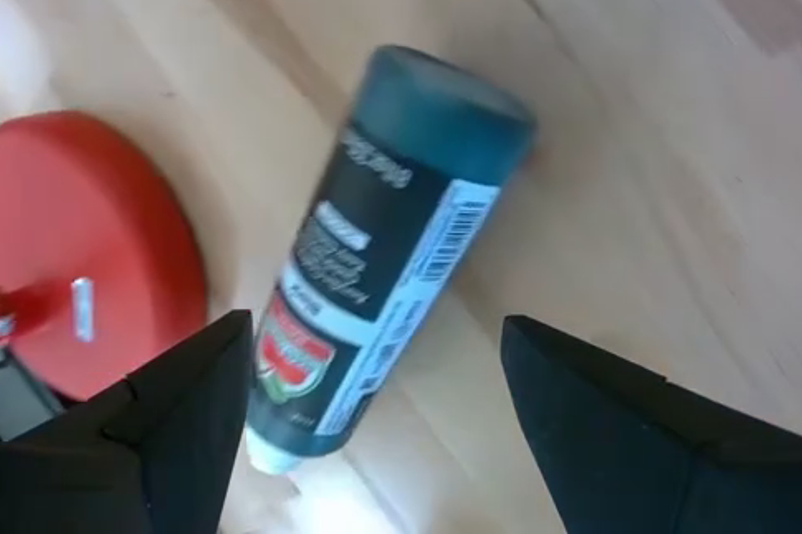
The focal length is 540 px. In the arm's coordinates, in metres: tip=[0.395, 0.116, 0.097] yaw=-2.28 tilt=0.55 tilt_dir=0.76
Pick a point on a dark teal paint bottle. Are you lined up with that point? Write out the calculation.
Dark teal paint bottle: at (374, 253)
Spot straight below the gripper: (462, 262)
Gap right in the picture: about -0.020 m
Gap up in the picture: about 0.004 m
Picture right, in the arm's axes = (cos(yaw), sin(yaw)) = (cos(-2.28), sin(-2.28)) = (-0.651, -0.759)
Picture up, in the arm's axes = (-sin(yaw), cos(yaw)) = (0.759, -0.651)
Move = gap right * picture right + gap up * picture up = -0.020 * (-0.651, -0.759) + 0.004 * (0.759, -0.651) = (0.016, 0.013) m
New position = tip + move = (0.395, 0.116) + (0.016, 0.013) = (0.411, 0.129) m
Distance to move = sqrt(0.016^2 + 0.013^2) = 0.021 m
Lined up (within 0.02 m)? 0.021 >= 0.02, so no
